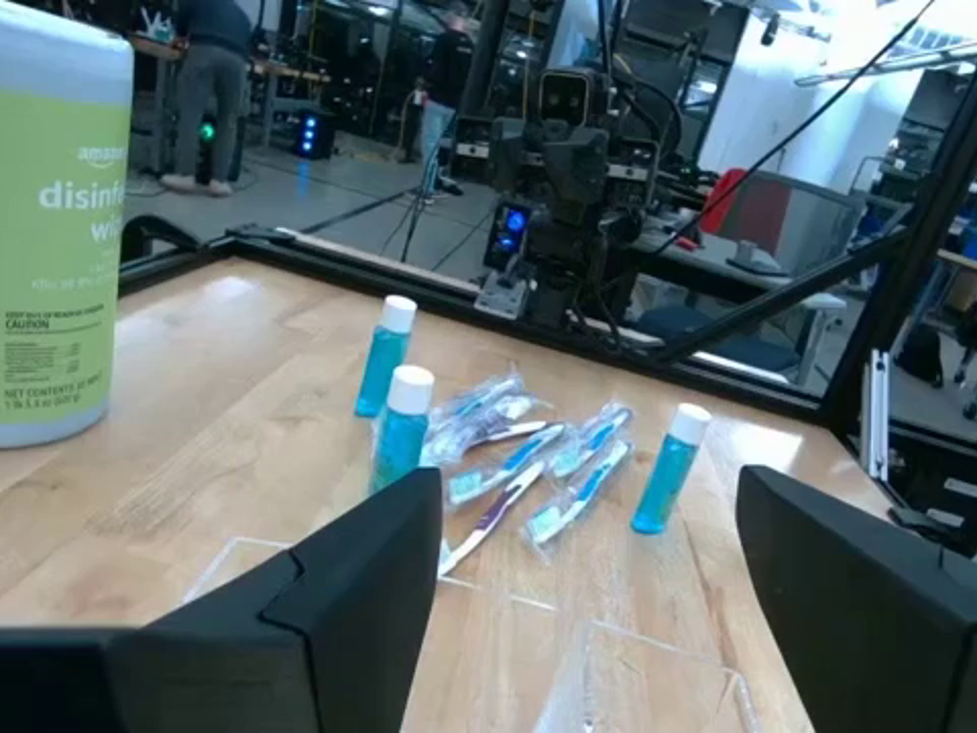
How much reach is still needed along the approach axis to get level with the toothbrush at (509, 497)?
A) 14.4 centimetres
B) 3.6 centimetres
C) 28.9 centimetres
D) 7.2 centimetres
C
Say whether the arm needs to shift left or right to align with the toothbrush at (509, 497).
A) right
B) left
B
